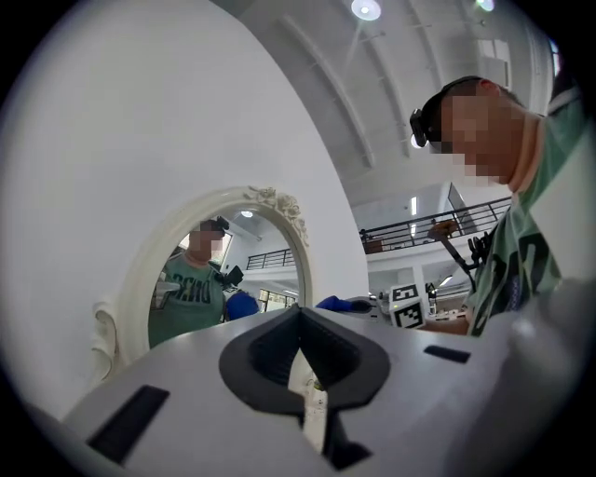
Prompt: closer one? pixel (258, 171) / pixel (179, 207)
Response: pixel (179, 207)

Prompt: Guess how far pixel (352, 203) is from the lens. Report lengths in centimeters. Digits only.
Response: 513.8

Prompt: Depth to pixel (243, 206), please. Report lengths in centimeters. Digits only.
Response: 35.0

